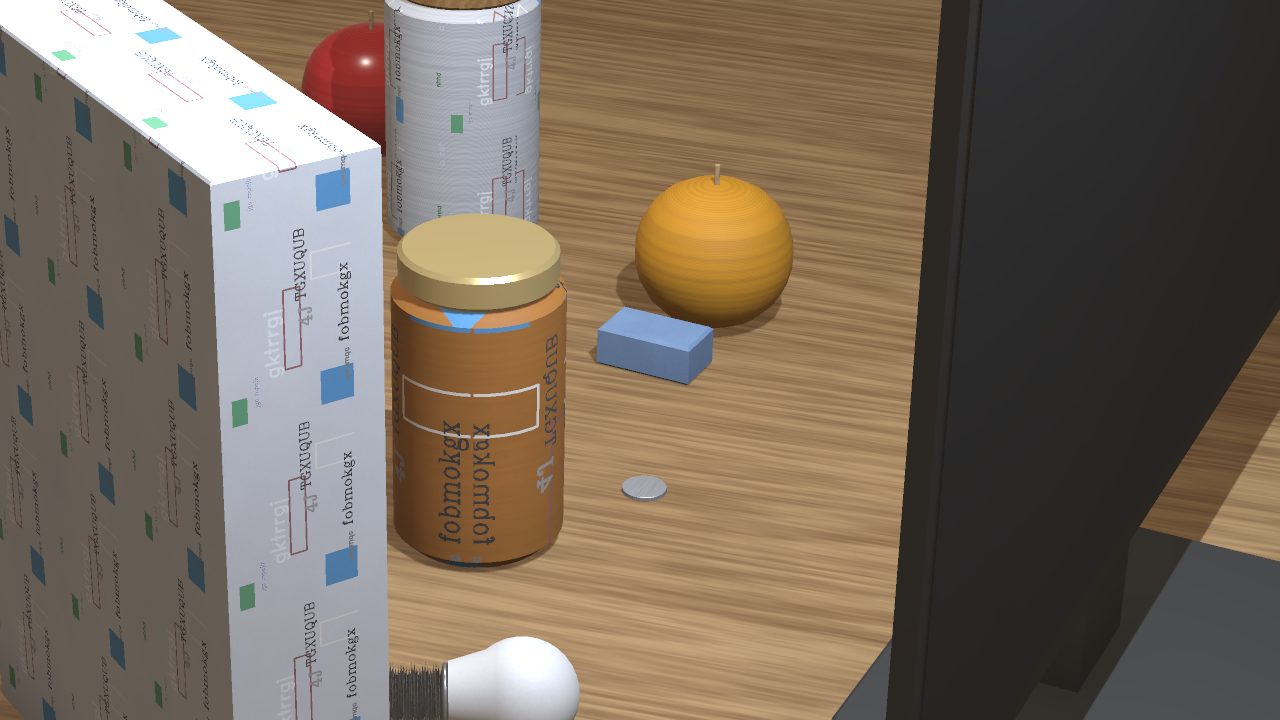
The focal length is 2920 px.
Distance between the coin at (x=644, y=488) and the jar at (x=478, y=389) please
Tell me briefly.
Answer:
Around 13.2 centimeters, point to point.
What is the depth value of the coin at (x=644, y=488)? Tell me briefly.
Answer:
The depth is 128.1 centimeters.
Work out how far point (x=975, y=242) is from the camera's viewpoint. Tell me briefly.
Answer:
82.7 centimeters.
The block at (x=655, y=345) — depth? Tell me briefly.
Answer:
Estimated at 137.1 centimeters.
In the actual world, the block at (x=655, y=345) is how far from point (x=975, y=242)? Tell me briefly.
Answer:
Straight line: 55.2 centimeters.
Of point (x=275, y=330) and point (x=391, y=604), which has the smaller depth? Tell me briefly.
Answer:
Point (x=275, y=330) is in front.
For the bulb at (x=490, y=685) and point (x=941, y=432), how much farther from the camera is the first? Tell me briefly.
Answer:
By about 24.2 centimeters.
